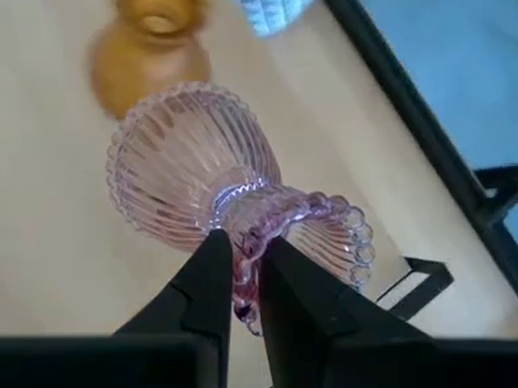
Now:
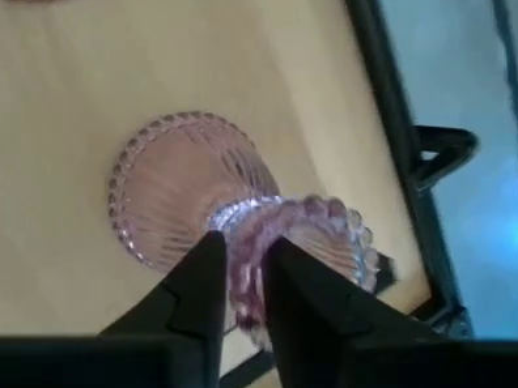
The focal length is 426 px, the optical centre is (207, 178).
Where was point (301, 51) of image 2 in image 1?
[348, 127]
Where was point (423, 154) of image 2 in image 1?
[486, 193]
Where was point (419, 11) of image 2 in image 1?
[473, 68]
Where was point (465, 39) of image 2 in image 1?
out of view
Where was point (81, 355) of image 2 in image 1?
on the gripper
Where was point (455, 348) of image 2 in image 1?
on the gripper
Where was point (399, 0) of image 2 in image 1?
[450, 63]
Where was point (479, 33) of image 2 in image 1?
out of view
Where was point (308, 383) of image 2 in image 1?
on the gripper
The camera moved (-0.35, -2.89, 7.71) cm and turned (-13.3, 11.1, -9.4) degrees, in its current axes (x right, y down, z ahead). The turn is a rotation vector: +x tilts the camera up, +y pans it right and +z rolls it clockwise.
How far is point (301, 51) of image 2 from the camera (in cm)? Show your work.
Match in image 1: (348, 127)
Lens distortion: small
With the camera's turn undone = (348, 127) rotated by (13.3, -11.1, 9.4) degrees = (280, 45)
Disparity in x = 280 - 301 = -21 px
Pixels from centre = 280 - 207 = 73 px
Depth = (focal length * move right - pixels from centre * move ahead) / disparity = (426 * (-0.35) - 73 * 7.71) / (-21) = (-149.1 - 562.83) / (-21) = -711.93 / (-21) = 33.9 cm
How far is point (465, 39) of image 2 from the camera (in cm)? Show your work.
Match in image 1: out of view, so can't triangulate
Estimated depth ~ 147.7 cm
